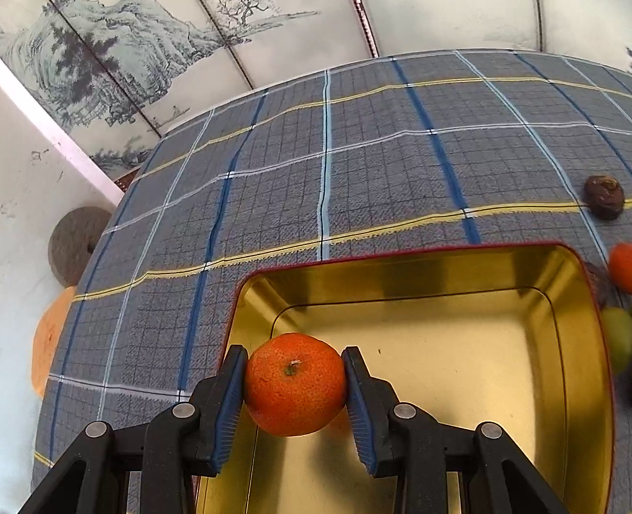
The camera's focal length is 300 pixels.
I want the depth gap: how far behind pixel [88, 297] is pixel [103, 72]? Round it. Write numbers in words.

Fifty-two centimetres

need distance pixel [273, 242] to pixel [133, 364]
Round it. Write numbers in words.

Sixteen centimetres

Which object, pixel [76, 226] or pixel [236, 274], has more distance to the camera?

Pixel [76, 226]

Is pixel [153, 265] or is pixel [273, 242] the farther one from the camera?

Pixel [153, 265]

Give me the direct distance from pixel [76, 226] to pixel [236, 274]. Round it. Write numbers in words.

One hundred forty-five centimetres

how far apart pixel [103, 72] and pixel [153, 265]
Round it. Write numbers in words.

One hundred fifteen centimetres

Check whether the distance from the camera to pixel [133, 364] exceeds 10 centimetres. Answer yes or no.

Yes

